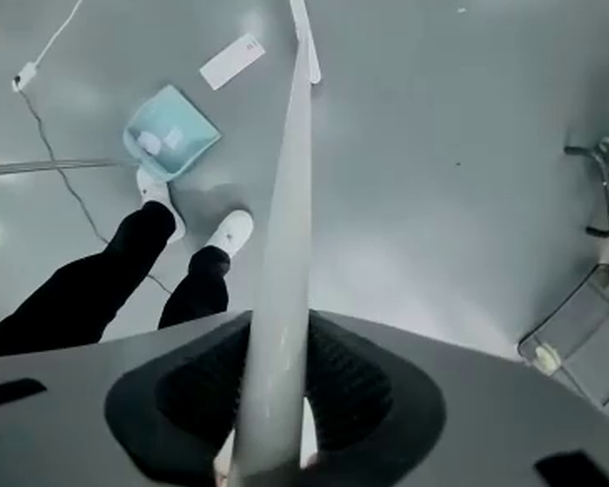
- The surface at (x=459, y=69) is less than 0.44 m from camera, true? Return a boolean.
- False
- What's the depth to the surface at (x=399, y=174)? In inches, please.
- Close to 31.6 in.
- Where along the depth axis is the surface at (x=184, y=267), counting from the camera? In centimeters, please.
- 93.6 cm.
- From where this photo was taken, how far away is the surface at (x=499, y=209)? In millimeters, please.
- Somewhere near 853 mm.
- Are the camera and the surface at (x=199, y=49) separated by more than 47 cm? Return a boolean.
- True
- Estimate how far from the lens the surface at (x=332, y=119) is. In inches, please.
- About 28.9 in from the camera.
